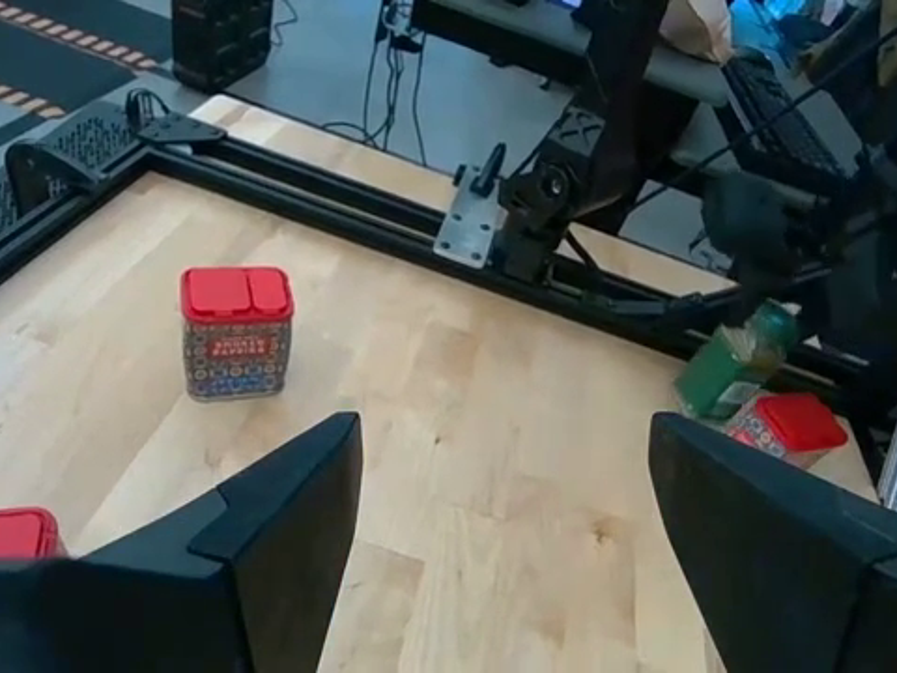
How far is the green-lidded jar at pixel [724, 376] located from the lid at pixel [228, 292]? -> 36.5 centimeters
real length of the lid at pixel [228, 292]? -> 6.3 centimeters
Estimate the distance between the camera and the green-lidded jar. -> 46.6 centimeters
